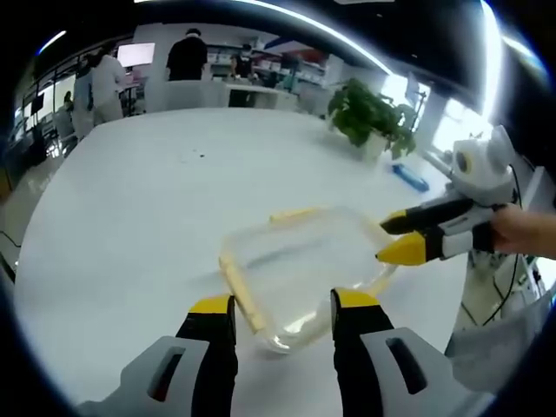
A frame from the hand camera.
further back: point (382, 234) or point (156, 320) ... point (382, 234)
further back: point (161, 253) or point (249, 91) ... point (249, 91)
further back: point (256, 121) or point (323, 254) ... point (256, 121)
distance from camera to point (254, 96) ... 276.3 cm
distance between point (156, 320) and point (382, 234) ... 27.6 cm
